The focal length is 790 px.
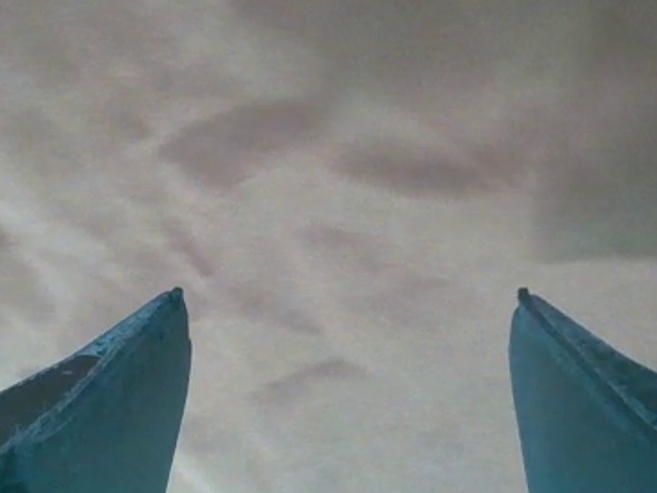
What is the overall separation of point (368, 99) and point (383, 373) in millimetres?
71

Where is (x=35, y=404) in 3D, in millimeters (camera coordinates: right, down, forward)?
(-35, 19, 95)

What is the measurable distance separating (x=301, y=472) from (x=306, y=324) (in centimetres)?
5.3

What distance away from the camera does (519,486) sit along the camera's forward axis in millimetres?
192

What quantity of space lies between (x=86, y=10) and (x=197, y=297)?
0.255 ft

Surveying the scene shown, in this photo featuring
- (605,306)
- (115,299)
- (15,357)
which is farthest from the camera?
(15,357)

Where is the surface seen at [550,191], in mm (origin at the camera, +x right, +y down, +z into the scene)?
(44, -11, 152)

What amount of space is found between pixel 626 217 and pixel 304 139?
70 mm

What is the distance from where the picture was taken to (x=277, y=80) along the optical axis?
16.9 cm

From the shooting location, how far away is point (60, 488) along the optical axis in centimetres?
8.7

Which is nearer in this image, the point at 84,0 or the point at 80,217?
the point at 84,0

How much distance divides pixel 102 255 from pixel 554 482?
0.146 meters

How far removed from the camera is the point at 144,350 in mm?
120

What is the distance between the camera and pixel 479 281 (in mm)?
170

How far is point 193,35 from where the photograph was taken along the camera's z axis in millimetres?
173

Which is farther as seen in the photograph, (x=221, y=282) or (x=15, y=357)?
(x=15, y=357)

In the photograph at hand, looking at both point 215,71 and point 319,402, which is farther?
point 319,402

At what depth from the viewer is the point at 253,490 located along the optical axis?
0.793ft

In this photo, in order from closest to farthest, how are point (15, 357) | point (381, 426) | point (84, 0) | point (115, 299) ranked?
1. point (84, 0)
2. point (381, 426)
3. point (115, 299)
4. point (15, 357)

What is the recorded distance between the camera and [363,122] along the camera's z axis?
0.164m

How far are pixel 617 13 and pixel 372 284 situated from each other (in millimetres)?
81

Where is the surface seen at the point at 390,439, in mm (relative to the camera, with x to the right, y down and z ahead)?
(16, 50, 205)

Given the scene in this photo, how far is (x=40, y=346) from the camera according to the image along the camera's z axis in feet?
0.843
